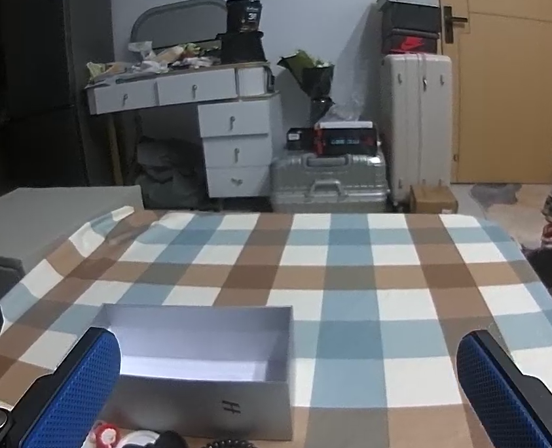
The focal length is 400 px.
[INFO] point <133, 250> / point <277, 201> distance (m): 1.07
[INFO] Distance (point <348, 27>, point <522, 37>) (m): 1.03
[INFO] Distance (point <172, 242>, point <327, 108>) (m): 1.55
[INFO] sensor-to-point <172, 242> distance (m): 0.65
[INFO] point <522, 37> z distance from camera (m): 1.81
